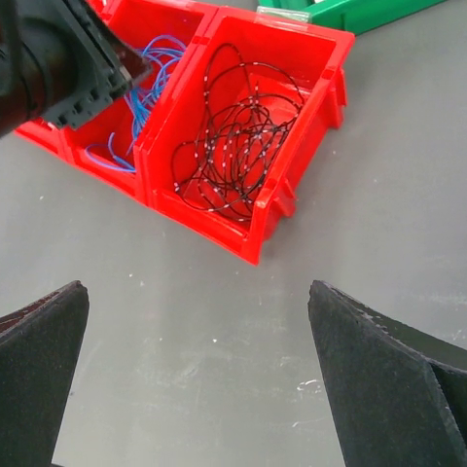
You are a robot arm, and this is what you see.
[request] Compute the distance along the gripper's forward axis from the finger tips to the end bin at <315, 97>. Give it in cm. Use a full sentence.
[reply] In the gripper's forward direction, the gap from the tips to the end bin at <315, 97> measures 16.9 cm.
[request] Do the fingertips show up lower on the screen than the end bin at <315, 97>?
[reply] Yes.
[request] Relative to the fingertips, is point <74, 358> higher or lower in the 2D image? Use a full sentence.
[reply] Point <74, 358> is lower in the 2D image.
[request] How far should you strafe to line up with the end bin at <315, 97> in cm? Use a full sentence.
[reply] The side offset from the fingertips to the end bin at <315, 97> works out to 8.2 cm right.
